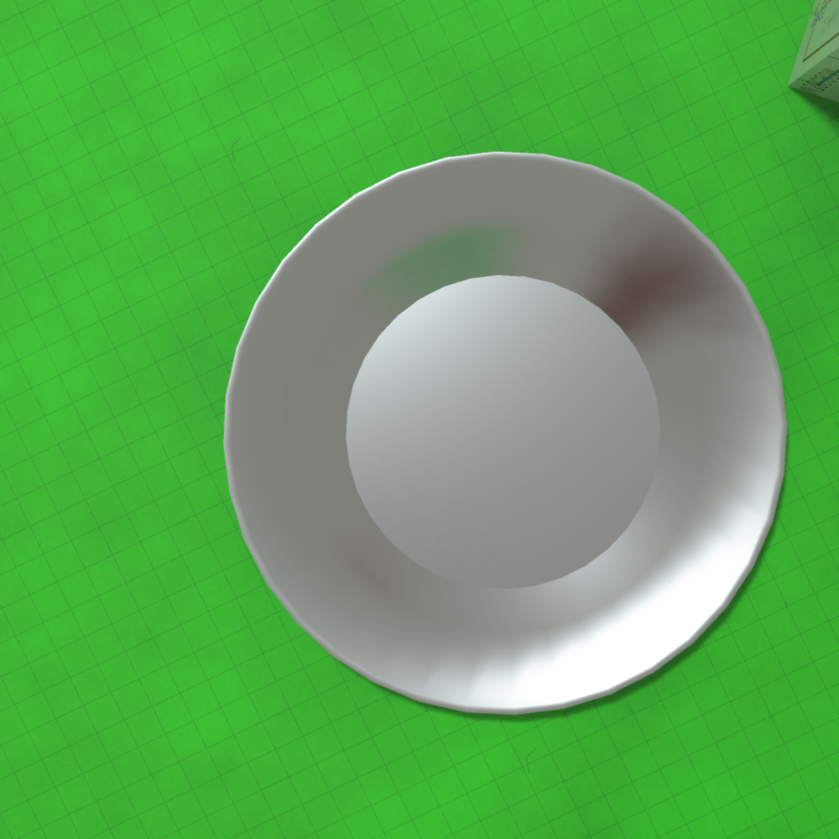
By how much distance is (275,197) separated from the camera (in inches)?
29.36

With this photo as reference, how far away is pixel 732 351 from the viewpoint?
2.395ft

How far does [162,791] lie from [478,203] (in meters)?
0.259

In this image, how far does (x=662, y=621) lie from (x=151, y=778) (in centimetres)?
20.7

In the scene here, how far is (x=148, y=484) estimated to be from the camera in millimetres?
749

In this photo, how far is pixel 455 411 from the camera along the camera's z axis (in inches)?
29.29

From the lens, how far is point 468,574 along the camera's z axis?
74.6cm

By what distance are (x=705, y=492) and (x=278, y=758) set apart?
0.639 ft

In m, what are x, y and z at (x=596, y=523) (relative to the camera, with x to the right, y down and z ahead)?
(0.068, 0.040, 0.745)

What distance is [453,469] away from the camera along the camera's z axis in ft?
2.443

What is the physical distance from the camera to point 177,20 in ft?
2.440

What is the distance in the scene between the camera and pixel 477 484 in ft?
2.444

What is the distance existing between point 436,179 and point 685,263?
99mm

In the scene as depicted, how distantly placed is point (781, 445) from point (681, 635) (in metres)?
0.081

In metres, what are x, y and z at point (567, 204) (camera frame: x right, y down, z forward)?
(0.056, -0.081, 0.729)

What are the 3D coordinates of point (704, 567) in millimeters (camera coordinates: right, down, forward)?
(108, 56, 733)

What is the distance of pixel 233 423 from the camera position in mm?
726

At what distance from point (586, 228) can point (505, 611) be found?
0.491ft
